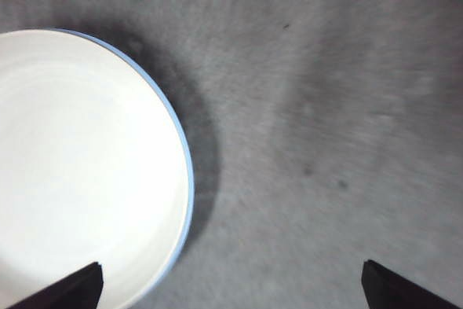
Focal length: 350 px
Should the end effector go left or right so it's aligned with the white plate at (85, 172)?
Left, no doubt.
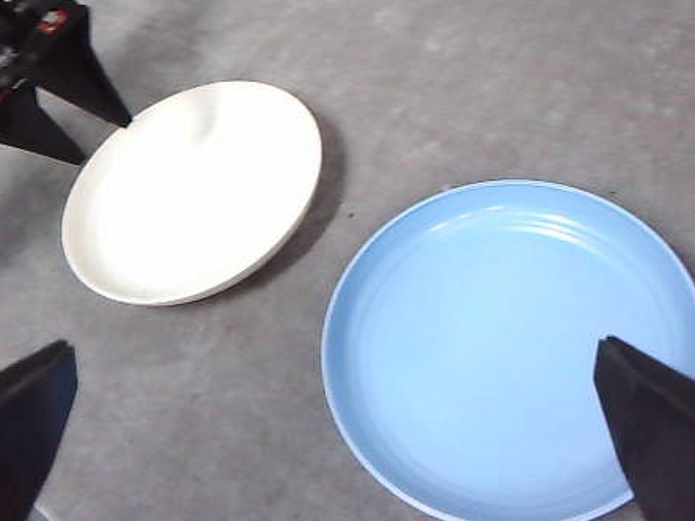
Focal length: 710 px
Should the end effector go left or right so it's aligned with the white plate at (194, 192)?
Left, no doubt.
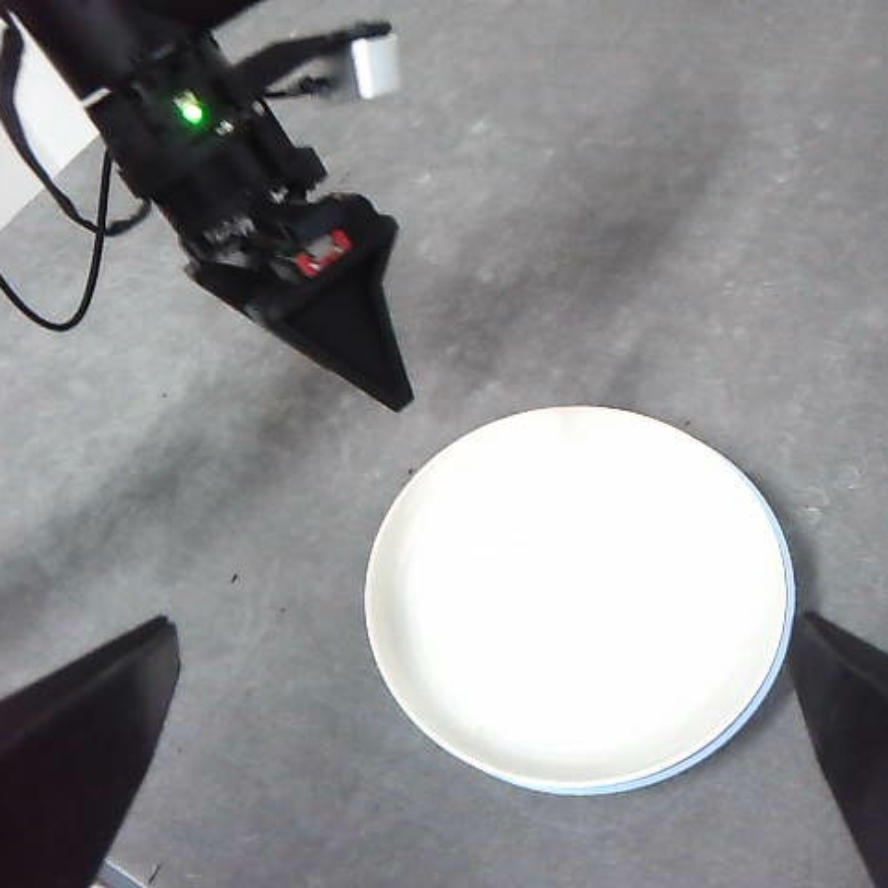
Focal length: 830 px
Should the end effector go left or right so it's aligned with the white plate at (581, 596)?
Right, no doubt.
